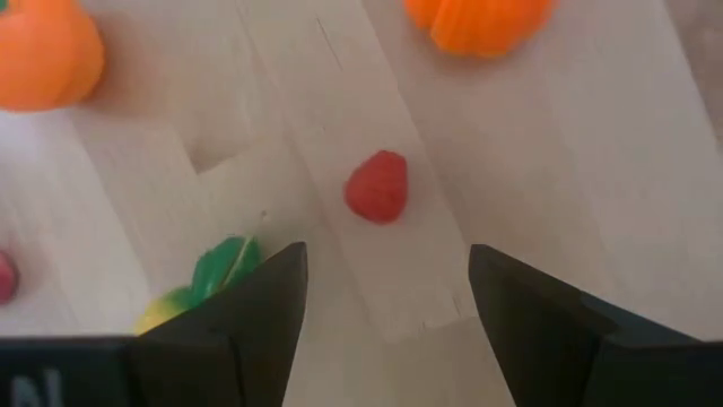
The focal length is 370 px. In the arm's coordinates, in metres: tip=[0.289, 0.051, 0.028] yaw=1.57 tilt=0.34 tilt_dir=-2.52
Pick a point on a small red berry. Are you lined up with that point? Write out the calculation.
Small red berry: at (376, 185)
Spot straight below the gripper: (406, 237)
Error right in the image ≈ -0.010 m
Error up in the image ≈ 0.021 m
Image right, in the arm's axes = (cos(yaw), sin(yaw)) = (cos(1.57), sin(1.57)) = (0.001, 1.000)
Image up, in the arm's axes = (-sin(yaw), cos(yaw)) = (-1.000, 0.001)
Move = error right · image right + error up · image up = -0.010 · (0.001, 1.000) + 0.021 · (-1.000, 0.001) = (-0.021, -0.010) m
Target = tip + move = (0.289, 0.051) + (-0.021, -0.010) = (0.268, 0.041) m
Length of the move = √((-0.021)² + (-0.010)²) = 0.023 m
Lined up (within 0.02 m)? 0.023 ≥ 0.02, so no
